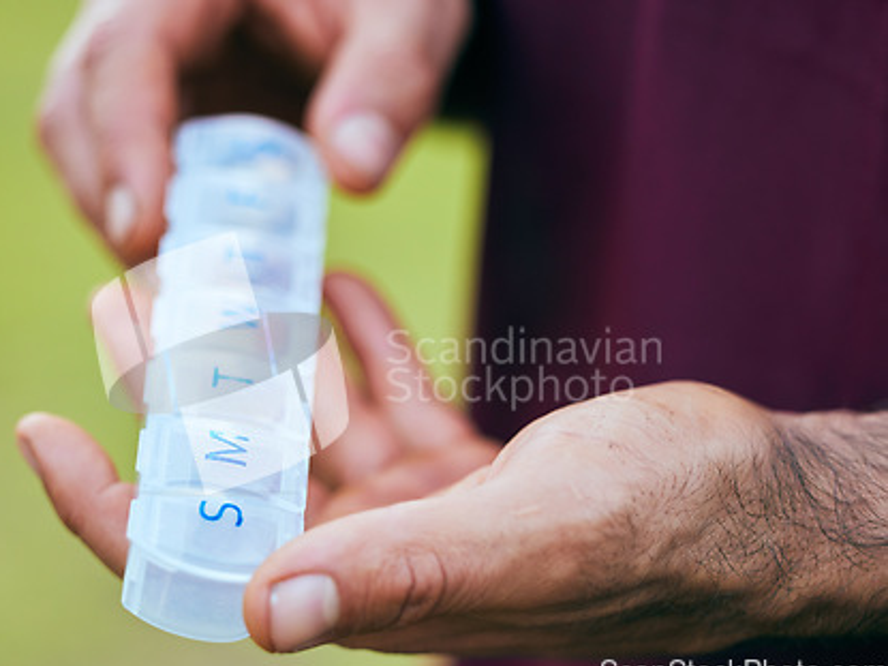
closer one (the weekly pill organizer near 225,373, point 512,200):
The weekly pill organizer near 225,373
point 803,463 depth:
28.6 centimeters
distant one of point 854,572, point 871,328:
Point 871,328
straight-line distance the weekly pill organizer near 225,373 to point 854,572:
13.7 centimeters
